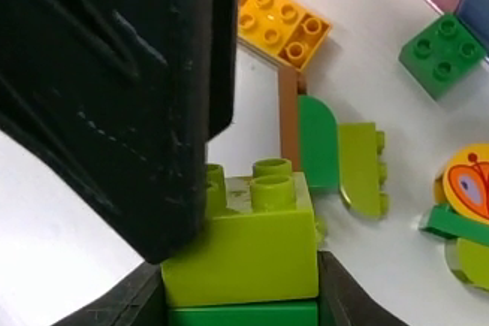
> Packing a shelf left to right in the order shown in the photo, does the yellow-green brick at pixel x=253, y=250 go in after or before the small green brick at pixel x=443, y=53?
before
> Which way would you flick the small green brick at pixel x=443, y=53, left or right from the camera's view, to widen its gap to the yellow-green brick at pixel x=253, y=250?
right
